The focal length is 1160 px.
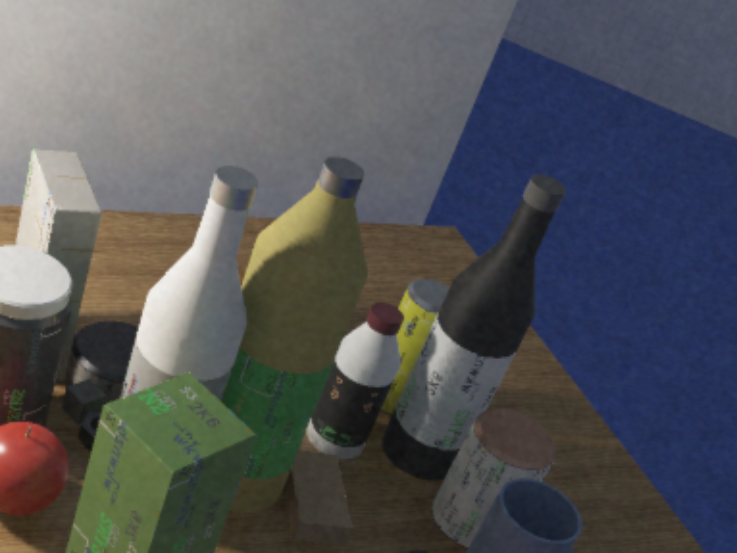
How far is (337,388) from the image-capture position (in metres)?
1.022

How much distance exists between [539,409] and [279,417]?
1.341 ft

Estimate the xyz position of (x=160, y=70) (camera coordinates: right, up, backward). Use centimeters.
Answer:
(-22.9, 22.6, -128.0)

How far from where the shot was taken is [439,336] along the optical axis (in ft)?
3.311

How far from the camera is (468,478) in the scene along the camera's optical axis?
983mm

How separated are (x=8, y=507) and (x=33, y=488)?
2.6 centimetres

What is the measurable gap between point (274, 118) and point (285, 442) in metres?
0.558

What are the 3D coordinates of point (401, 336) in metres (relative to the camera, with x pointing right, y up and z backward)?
(0.031, -0.056, -1.088)

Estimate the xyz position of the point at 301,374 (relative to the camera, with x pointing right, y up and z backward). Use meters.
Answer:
(-0.051, -0.075, -0.882)

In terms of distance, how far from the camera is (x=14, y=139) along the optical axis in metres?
1.258

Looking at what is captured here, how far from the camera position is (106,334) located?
40.78 inches

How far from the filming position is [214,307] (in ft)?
2.688

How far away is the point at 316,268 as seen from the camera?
0.836m

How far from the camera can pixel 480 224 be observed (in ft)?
9.462

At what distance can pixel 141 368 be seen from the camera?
85.0 centimetres
